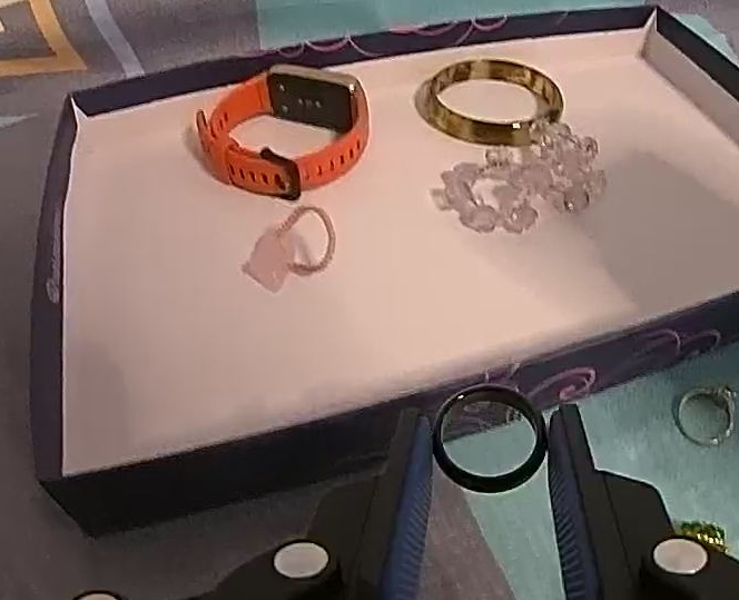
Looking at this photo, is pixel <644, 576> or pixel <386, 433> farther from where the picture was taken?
pixel <386, 433>
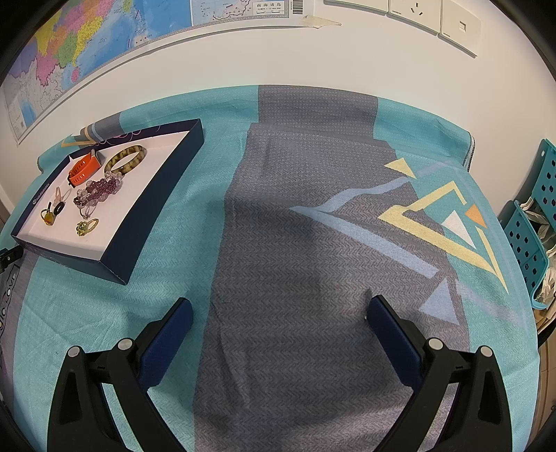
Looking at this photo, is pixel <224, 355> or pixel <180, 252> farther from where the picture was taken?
pixel <180, 252>
